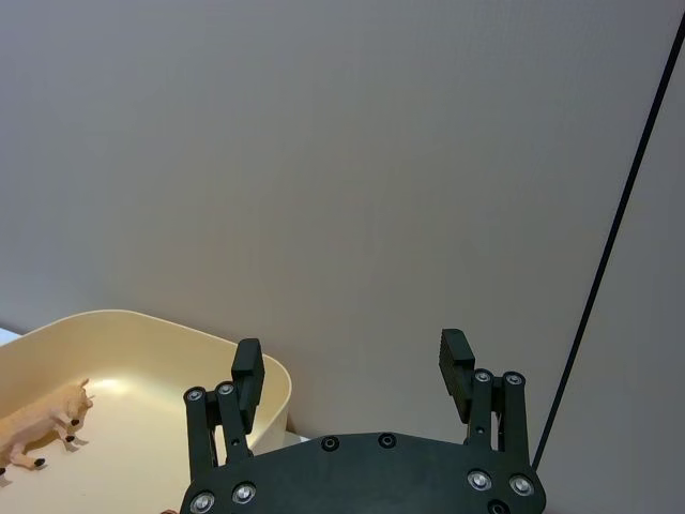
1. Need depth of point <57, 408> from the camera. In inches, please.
14.8 in
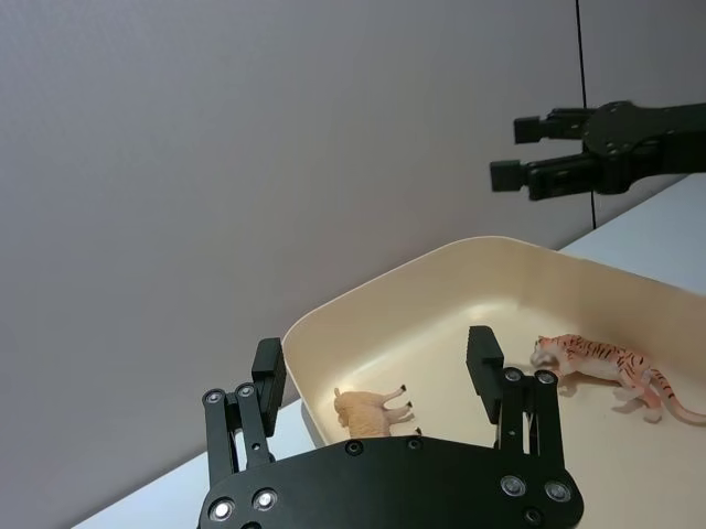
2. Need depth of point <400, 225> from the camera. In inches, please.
16.9 in
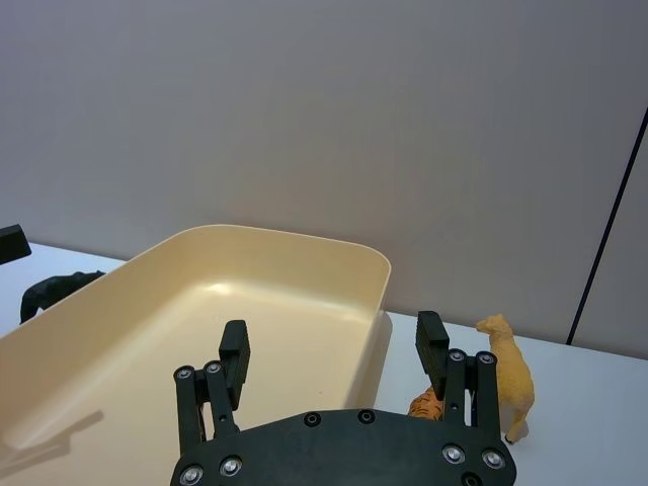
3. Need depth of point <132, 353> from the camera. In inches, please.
15.1 in
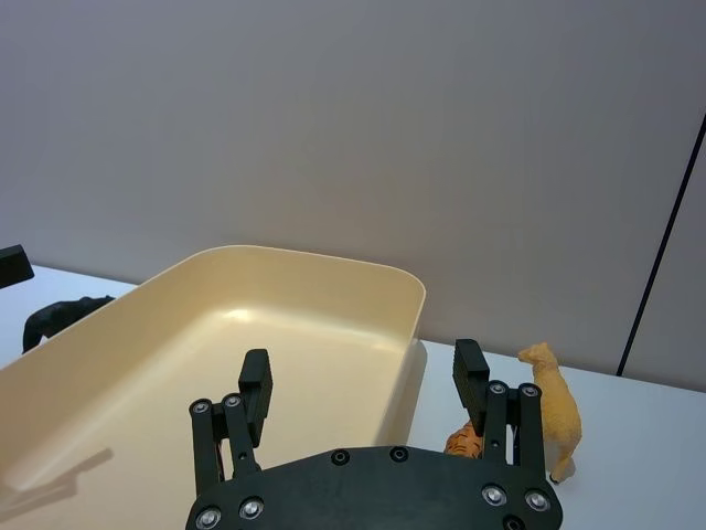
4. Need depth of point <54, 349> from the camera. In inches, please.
12.8 in
